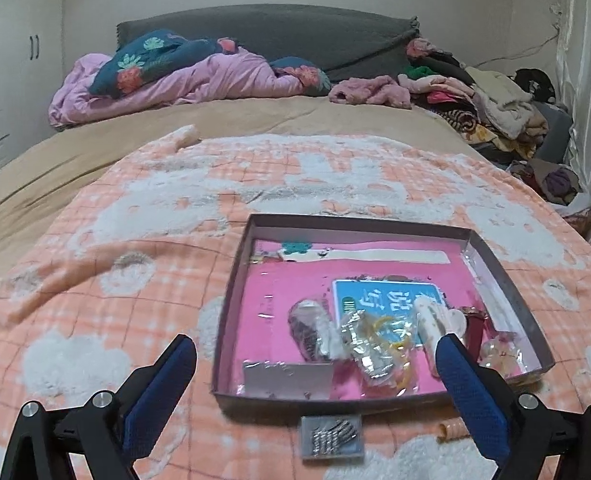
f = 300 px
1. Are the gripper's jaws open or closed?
The gripper's jaws are open.
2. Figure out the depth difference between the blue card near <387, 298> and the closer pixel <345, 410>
11.6cm
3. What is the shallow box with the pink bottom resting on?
a checked blanket on the bed
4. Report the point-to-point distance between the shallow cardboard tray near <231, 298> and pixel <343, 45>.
197.3cm
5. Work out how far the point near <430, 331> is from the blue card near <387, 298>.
6.9cm
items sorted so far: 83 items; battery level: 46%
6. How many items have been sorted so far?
83 items
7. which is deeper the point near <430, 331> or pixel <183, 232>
pixel <183, 232>
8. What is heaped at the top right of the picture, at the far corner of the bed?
It is a pile of clothes.
